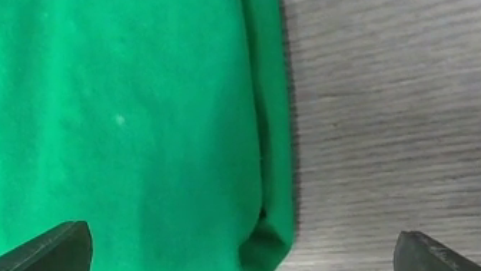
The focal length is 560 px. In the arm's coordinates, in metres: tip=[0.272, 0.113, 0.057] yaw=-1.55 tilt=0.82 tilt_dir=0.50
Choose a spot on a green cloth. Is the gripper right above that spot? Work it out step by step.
Green cloth: pixel (39, 12)
Going straight down, the gripper lands at: (282, 219)
Offset right in the picture ~ -0.085 m
Offset up in the picture ~ 0.065 m
Picture right, in the arm's axes = (cos(yaw), sin(yaw)) = (cos(-1.55), sin(-1.55)) = (0.021, -1.000)
Picture up, in the arm's axes = (-sin(yaw), cos(yaw)) = (1.000, 0.021)
Move = offset right * picture right + offset up * picture up = -0.085 * (0.021, -1.000) + 0.065 * (1.000, 0.021) = (0.063, 0.086) m
New position = tip + move = (0.272, 0.113) + (0.063, 0.086) = (0.335, 0.199) m
Length of the move = sqrt(0.063**2 + 0.086**2) = 0.107 m
Lined up (within 0.02 m)? 0.107 >= 0.02, so no
